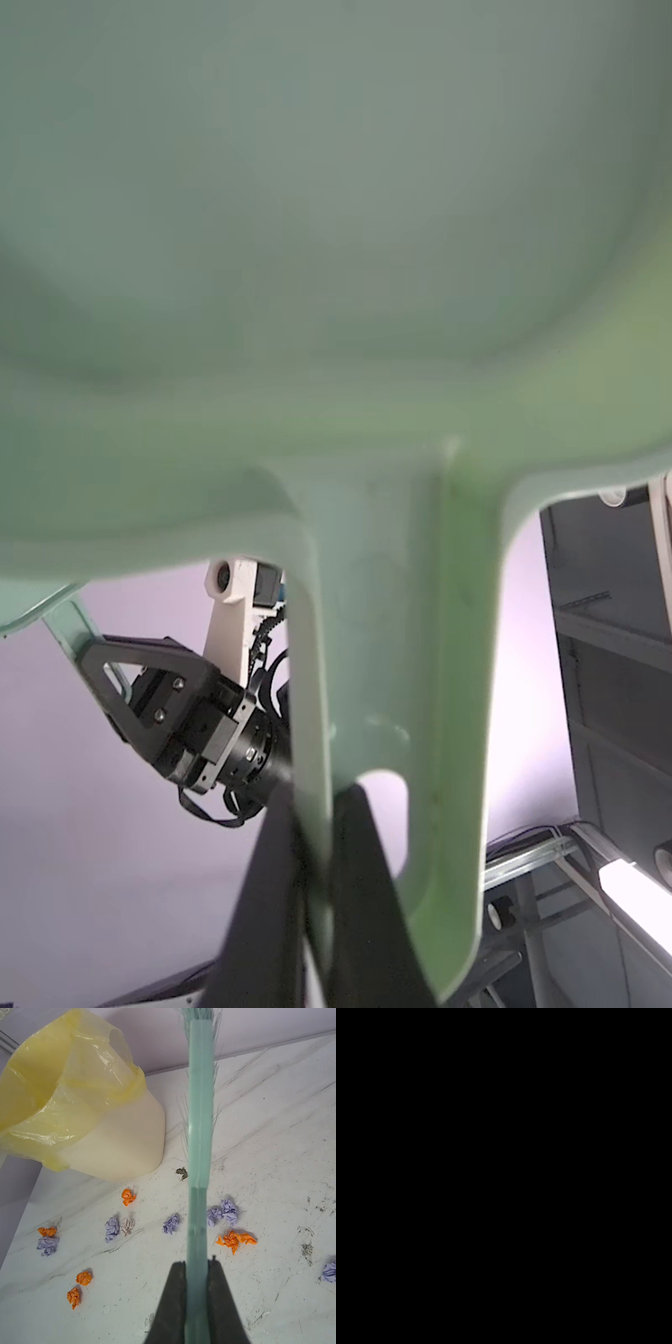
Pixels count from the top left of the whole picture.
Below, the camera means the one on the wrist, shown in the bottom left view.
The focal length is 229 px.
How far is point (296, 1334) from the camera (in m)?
0.299
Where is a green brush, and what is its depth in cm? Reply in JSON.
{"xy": [200, 1123], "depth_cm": 9.6}
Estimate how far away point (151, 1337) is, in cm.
6.1
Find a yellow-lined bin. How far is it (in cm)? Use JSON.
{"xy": [83, 1104], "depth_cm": 32.3}
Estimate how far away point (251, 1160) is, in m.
0.422
